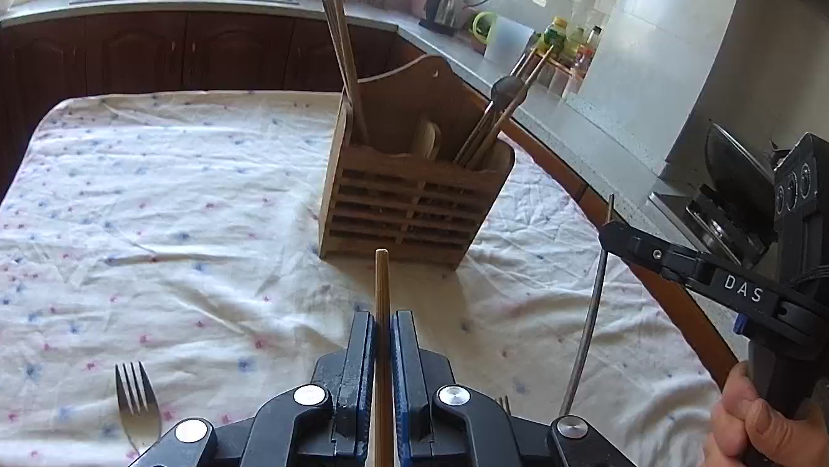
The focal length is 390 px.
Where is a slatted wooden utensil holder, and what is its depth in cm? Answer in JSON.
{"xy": [415, 207], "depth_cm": 32.6}
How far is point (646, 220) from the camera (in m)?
0.509
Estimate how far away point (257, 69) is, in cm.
116.8
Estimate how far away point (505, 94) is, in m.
0.320
